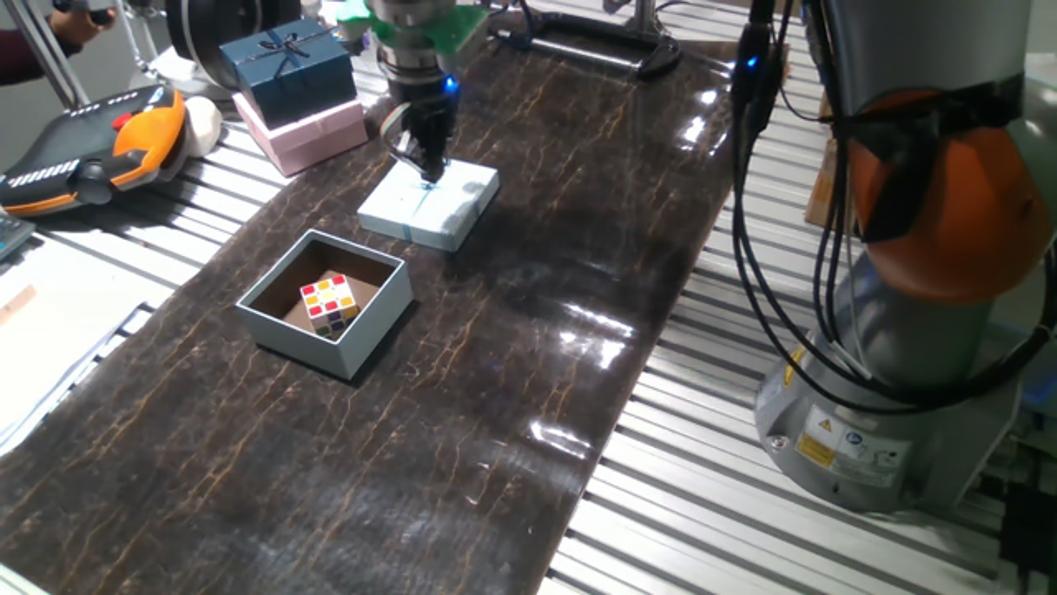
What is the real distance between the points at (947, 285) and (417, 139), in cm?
61.7
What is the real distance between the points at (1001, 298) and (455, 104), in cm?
64.0
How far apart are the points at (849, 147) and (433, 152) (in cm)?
54.0
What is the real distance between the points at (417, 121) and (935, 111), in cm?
55.6
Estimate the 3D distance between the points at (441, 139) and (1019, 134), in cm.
63.2
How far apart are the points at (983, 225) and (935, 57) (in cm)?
10.9
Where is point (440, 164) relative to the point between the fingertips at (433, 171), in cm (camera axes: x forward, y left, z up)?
-0.7, -0.9, 0.7
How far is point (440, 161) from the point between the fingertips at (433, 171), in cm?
1.9
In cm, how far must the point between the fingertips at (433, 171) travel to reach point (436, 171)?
1.9
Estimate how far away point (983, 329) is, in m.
0.516
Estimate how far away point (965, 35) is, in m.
0.452
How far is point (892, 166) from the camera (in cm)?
49.0
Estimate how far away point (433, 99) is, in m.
0.845
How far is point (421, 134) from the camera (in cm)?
89.1
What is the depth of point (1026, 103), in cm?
46.4
